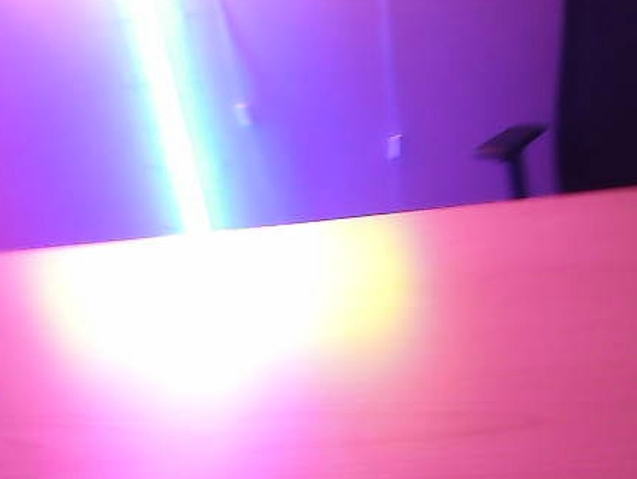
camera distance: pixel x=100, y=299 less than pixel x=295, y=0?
Yes.

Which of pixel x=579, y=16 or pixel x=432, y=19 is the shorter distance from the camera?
pixel x=579, y=16

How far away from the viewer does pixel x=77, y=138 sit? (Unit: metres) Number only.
1.90

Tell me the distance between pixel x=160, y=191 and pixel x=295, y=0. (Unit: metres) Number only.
0.65

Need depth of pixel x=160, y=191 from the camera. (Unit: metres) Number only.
1.95

